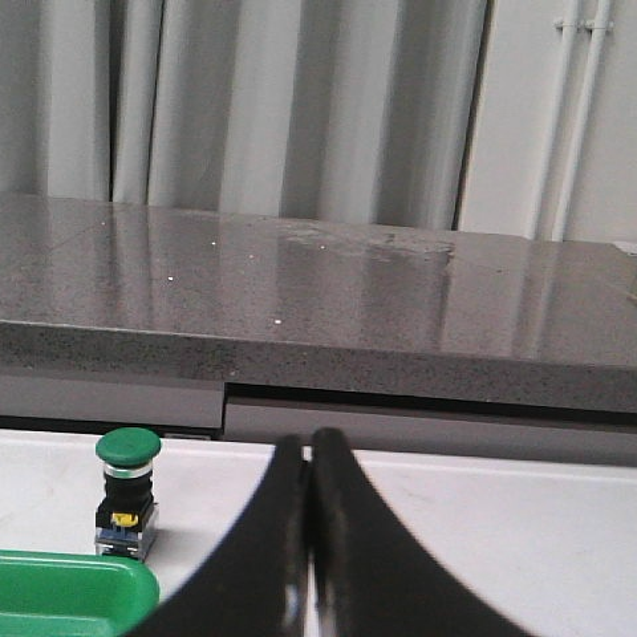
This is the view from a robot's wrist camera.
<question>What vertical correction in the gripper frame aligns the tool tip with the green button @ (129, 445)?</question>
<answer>Down by 15 cm.</answer>
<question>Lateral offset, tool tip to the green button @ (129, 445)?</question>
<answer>Left by 11 cm.</answer>
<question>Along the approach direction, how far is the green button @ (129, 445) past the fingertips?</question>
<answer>24 cm.</answer>
